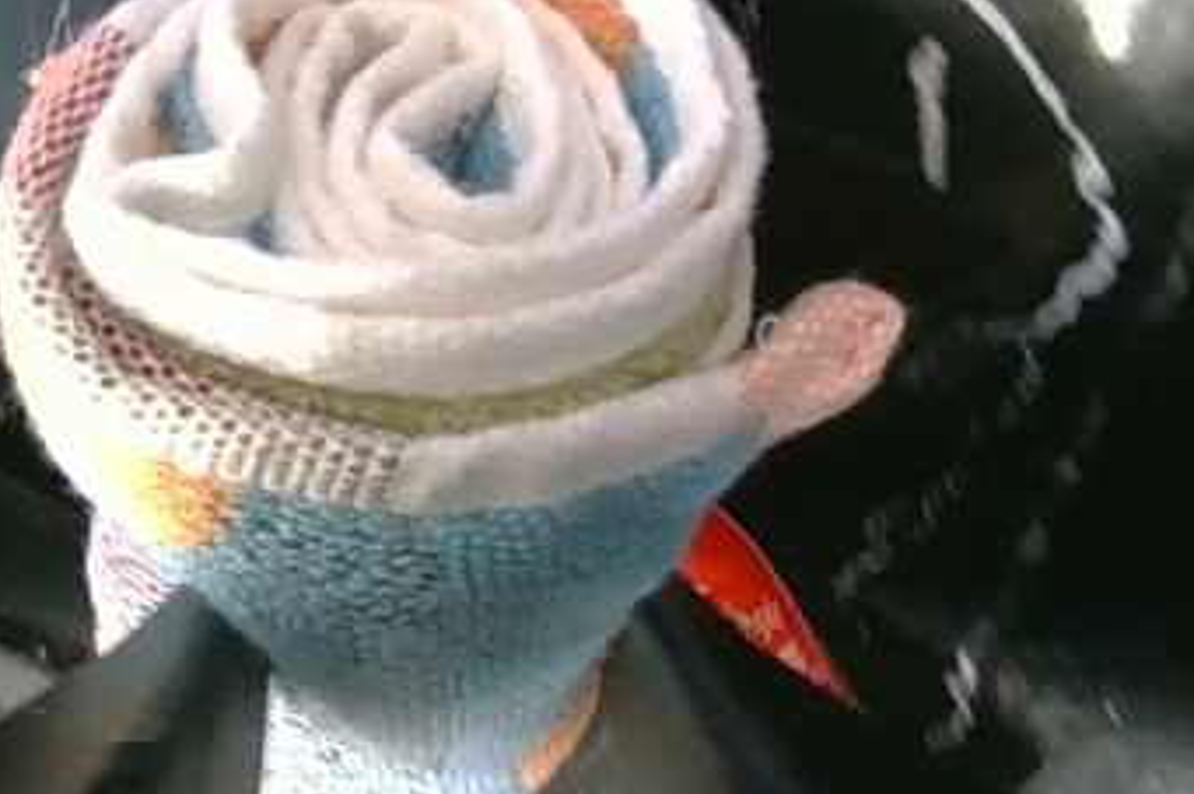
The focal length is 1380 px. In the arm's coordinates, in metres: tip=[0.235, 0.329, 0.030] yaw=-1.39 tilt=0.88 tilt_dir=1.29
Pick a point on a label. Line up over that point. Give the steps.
Label: pixel (730, 568)
Spot straight below the gripper: (570, 495)
Error right in the image ≈ 0.028 m
Error up in the image ≈ 0.008 m (measured in the arm's xy plane; from this camera angle, the point appears below the landing spot)
Image right, in the arm's axes = (cos(yaw), sin(yaw)) = (cos(-1.39), sin(-1.39)) = (0.180, -0.984)
Image up, in the arm's axes = (-sin(yaw), cos(yaw)) = (0.984, 0.180)
Move = error right × image right + error up × image up = 0.028 × (0.180, -0.984) + 0.008 × (0.984, 0.180) = (0.013, -0.026) m
Goal = tip + move = (0.235, 0.329) + (0.013, -0.026) = (0.248, 0.303) m
Distance to move = √(0.013² + (-0.026)²) = 0.029 m
Lined up already (within 0.02 m)? 0.029 ≥ 0.02, so no
